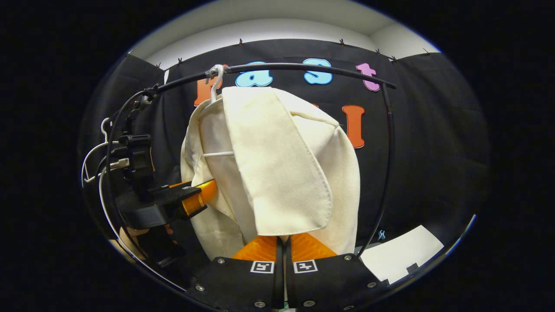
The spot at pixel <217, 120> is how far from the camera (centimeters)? About 20.7 cm
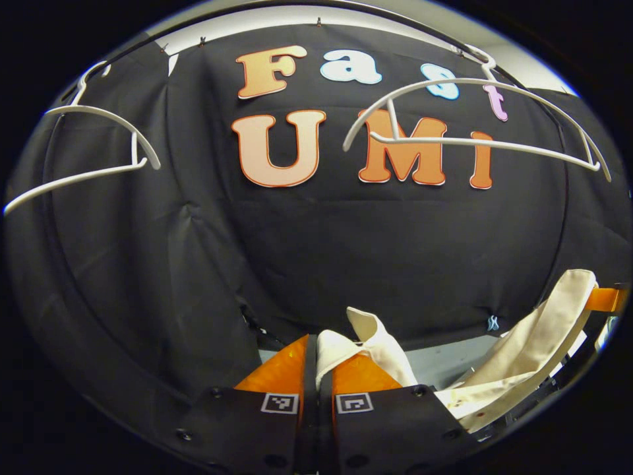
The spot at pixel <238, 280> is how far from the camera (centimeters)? About 94.1 cm
